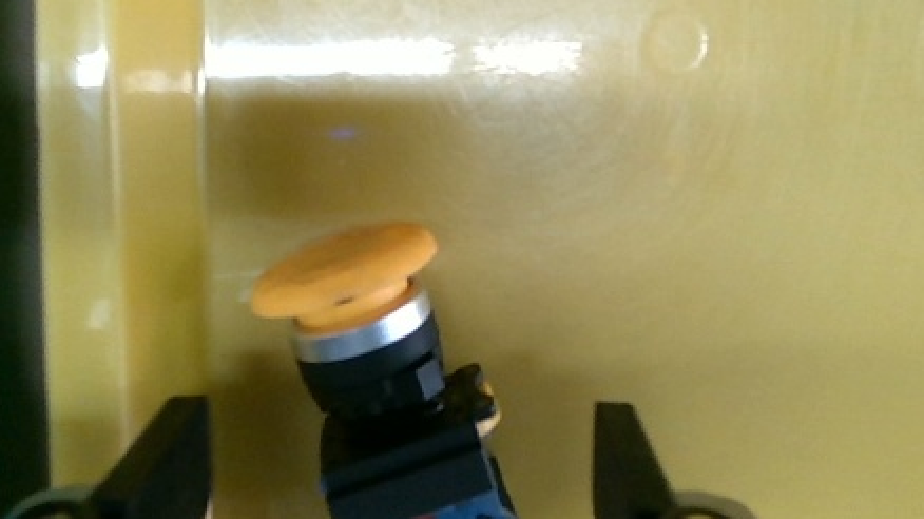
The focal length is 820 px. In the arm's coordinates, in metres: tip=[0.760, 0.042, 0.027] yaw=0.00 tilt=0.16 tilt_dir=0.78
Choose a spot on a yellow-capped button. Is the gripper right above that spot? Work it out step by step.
Yellow-capped button: at (382, 441)
Going straight down, the gripper lands at: (407, 435)
Gap right in the image ~ -0.005 m
Gap up in the image ~ -0.001 m
Image right, in the arm's axes = (cos(yaw), sin(yaw)) = (cos(0.00), sin(0.00)) = (1.000, 0.000)
Image up, in the arm's axes = (-sin(yaw), cos(yaw)) = (0.000, 1.000)
Move = gap right * image right + gap up * image up = -0.005 * (1.000, 0.000) + (-0.001) * (0.000, 1.000) = (-0.005, -0.001) m
New position = tip + move = (0.760, 0.042) + (-0.005, -0.001) = (0.755, 0.041) m
Length of the move = sqrt((-0.005)**2 + (-0.001)**2) = 0.005 m
Lined up (within 0.02 m)? 0.005 < 0.02, so yes
